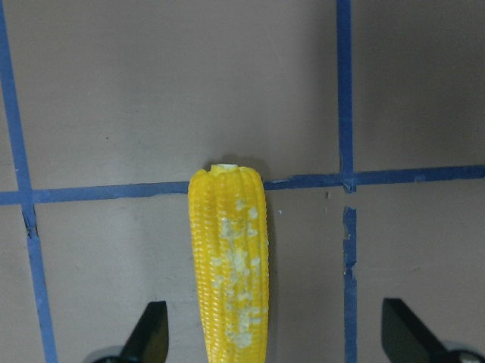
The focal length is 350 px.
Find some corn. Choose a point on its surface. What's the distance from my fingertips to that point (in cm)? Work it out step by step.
Where the fingertips would meet: at (271, 308), depth ≈ 16.0 cm
Corn: at (226, 196), depth ≈ 21.6 cm
Ahead = object depth - fingertip depth = 21.6 - 16.0 = 5.6 cm
Right of the fingertips ≈ -2.4 cm
Down from the fingertips ≈ -4.9 cm
Straight-line distance = sqrt(ahead^2 + right^2 + down^2) = sqrt(5.6^2 + (-2.4)^2 + (-4.9)^2) = 7.8 cm
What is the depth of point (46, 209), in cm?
26.4
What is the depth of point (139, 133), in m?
0.26
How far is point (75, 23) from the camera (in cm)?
24.2
